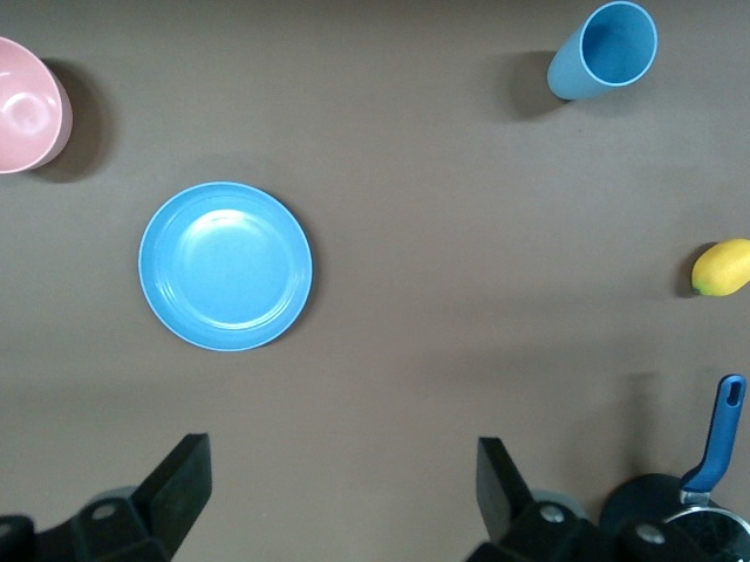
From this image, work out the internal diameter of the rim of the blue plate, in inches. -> 7.3 in
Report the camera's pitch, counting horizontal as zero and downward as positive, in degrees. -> 82°
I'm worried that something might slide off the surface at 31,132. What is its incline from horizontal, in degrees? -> 6°
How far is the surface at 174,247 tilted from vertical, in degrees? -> 77°
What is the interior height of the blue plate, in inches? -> 0.6 in
